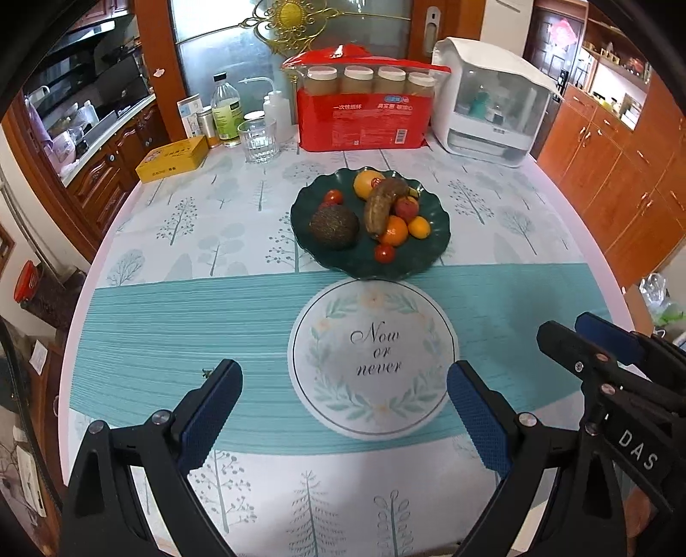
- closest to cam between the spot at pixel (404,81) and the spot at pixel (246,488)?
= spot at pixel (246,488)
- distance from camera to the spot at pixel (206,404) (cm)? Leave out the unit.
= 7.8
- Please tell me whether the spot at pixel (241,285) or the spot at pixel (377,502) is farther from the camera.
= spot at pixel (241,285)
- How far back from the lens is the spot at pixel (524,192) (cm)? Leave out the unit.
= 48.8
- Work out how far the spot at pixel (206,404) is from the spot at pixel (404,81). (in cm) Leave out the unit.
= 58.1
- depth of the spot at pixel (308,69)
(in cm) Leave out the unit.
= 35.5
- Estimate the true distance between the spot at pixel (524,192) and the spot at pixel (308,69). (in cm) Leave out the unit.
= 54.2
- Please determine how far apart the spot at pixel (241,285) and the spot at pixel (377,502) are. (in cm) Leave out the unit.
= 32.1
